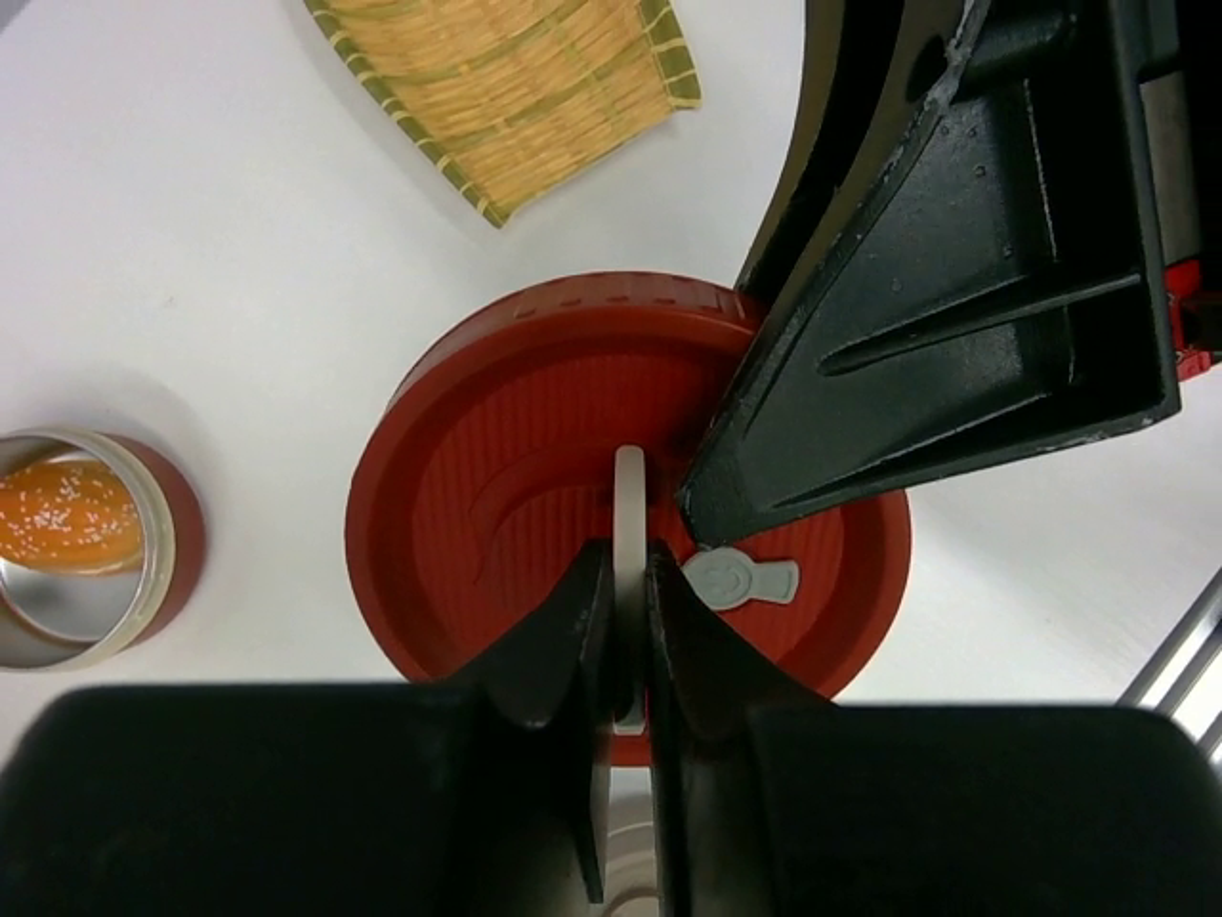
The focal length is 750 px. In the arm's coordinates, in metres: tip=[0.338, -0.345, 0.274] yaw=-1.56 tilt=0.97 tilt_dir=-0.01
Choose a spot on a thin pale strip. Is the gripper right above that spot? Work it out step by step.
Thin pale strip: pixel (629, 486)
Spot straight below the gripper: (614, 539)
Error right in the picture ≈ 0.000 m
Error up in the picture ≈ 0.013 m
Picture right, in the arm's axes = (cos(yaw), sin(yaw)) = (cos(-1.56), sin(-1.56)) = (0.011, -1.000)
Picture up, in the arm's axes = (-sin(yaw), cos(yaw)) = (1.000, 0.011)
Move = error right × picture right + error up × picture up = 0.000 × (0.011, -1.000) + 0.013 × (1.000, 0.011) = (0.013, 0.000) m
New position = tip + move = (0.338, -0.345) + (0.013, 0.000) = (0.351, -0.345) m
Length of the move = √(0.013² + 0.000²) = 0.013 m
Lined up (within 0.02 m)? 0.013 < 0.02, so yes
